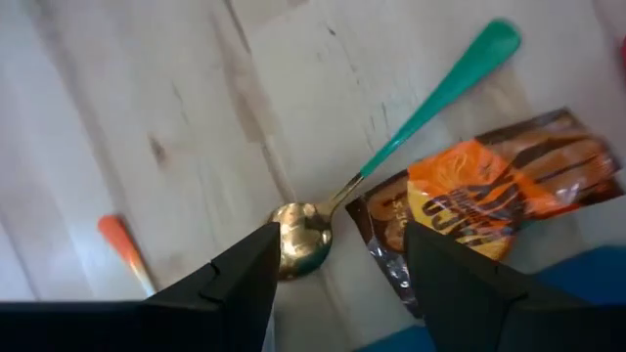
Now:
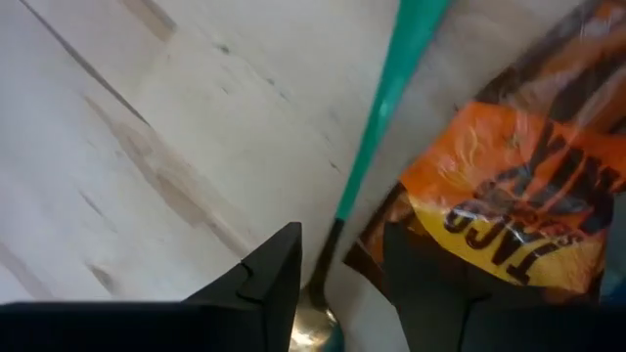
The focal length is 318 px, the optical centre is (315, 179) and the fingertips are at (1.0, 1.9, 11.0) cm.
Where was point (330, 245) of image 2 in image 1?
[345, 189]
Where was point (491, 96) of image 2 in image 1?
[484, 140]
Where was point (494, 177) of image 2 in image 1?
[466, 187]
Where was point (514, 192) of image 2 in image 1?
[474, 199]
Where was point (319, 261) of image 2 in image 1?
[335, 196]
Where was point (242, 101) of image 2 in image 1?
[327, 71]
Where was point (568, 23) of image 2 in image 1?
[543, 118]
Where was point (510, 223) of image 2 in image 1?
[462, 219]
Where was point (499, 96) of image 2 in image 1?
[489, 142]
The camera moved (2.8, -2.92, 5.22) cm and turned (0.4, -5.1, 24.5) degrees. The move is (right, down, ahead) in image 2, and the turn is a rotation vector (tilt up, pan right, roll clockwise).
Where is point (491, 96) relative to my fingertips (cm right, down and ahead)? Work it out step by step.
In image 1: (484, 140)
Lens distortion: small
Corrected for the turn = (484, 140) rotated by (-0.4, 5.1, -24.5) degrees = (488, 64)
Shift in y = 64 - 96 = -32 px
Pixels from centre = 64 - 179 = -115 px
Depth = (focal length * move down - pixels from centre * move ahead) / shift = (318 * (-2.92) - (-115) * 5.22) / (-32) = (-928.56 - (-600.3)) / (-32) = -328.26 / (-32) = 10.3 cm
Right of the camera = (x - centre x) * depth / focal length = (491 - 315) * 10.3 / 318 = 5.7 cm
Down from the camera = (y - centre y) * depth / focal length = (96 - 179) * 10.3 / 318 = -2.7 cm
Offset = (right, down, depth) - fingertips = (5.7, -2.7, 10.3) - (1.0, 1.9, 11.0) = (4.7, -4.6, -0.7) cm
Between the fingers? no
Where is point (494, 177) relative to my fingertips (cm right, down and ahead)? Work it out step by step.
In image 1: (466, 187)
Lens distortion: small
Corrected for the turn = (466, 187) rotated by (-0.4, 5.1, -24.5) degrees = (491, 117)
Shift in y = 117 - 177 = -60 px
Pixels from centre = 117 - 179 = -62 px
Depth = (focal length * move down - pixels from centre * move ahead) / shift = (318 * (-2.92) - (-62) * 5.22) / (-60) = (-928.56 - (-323.64)) / (-60) = -604.92 / (-60) = 10.1 cm
Right of the camera = (x - centre x) * depth / focal length = (494 - 315) * 10.1 / 318 = 5.7 cm
Down from the camera = (y - centre y) * depth / focal length = (177 - 179) * 10.1 / 318 = -0.1 cm
Offset = (right, down, depth) - fingertips = (5.7, -0.1, 10.1) - (1.0, 1.9, 11.0) = (4.7, -2.0, -0.9) cm
Between the fingers? no
